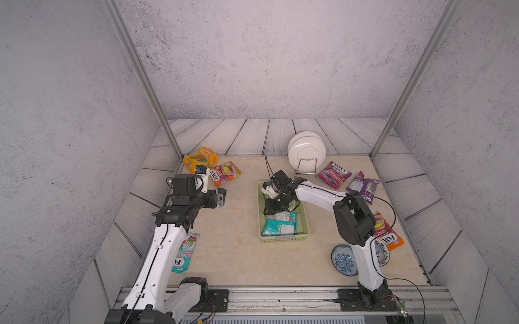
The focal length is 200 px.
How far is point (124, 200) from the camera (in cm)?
78.1
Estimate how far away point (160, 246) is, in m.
0.460
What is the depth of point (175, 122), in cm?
109.6
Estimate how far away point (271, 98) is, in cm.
99.3
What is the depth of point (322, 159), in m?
1.076
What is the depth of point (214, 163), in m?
1.174
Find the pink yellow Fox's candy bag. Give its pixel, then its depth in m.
(220, 174), 1.121 m
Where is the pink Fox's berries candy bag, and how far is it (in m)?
(333, 175), 1.110 m
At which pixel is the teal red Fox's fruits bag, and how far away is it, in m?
(182, 259), 0.826 m
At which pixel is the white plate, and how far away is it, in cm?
(306, 149), 104.0 cm
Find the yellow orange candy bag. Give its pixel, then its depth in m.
(205, 157), 1.174 m
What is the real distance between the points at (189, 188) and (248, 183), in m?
0.535
